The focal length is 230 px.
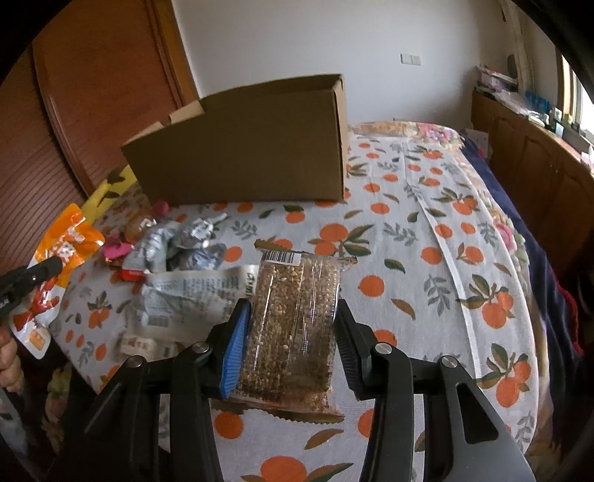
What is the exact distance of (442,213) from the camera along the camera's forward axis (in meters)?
0.210

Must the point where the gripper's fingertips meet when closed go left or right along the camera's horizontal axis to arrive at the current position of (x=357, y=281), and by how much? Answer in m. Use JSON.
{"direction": "right", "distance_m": 0.052}

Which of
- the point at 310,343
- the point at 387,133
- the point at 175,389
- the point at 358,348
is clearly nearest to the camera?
the point at 175,389

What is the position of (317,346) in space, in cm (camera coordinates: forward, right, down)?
(9.4, 1.2, 4.5)

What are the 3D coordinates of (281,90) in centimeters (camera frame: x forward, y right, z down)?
(35.4, -1.7, -29.0)

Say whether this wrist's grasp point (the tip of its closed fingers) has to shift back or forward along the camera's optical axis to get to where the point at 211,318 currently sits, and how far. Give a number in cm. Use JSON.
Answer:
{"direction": "forward", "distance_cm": 2.7}

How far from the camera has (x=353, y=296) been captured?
0.550ft

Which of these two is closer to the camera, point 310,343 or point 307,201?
point 310,343

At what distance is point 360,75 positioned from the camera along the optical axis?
1426 millimetres

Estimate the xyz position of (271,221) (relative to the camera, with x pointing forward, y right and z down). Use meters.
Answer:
(0.246, -0.021, -0.026)

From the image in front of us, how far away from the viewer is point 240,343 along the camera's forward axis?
0.085m

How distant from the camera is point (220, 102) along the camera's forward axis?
391mm

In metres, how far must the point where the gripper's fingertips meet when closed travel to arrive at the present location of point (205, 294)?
0.081

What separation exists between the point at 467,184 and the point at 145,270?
1.365 ft

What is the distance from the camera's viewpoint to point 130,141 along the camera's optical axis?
0.765 feet

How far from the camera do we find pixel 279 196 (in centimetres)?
26.4

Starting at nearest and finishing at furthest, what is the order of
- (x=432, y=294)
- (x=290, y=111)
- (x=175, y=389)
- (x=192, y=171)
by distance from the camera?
(x=175, y=389) < (x=432, y=294) < (x=290, y=111) < (x=192, y=171)

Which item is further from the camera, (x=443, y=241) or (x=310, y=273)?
(x=443, y=241)

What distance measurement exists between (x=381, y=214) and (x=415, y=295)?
100 mm

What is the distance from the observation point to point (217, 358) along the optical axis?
6.7cm

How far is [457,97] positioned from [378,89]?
29.16 inches

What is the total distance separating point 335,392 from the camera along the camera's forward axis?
121mm

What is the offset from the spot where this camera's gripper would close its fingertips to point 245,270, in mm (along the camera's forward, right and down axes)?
(54, -38, -16)

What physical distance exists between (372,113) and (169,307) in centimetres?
207.8

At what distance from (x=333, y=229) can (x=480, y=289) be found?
152 mm

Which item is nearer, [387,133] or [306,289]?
[306,289]
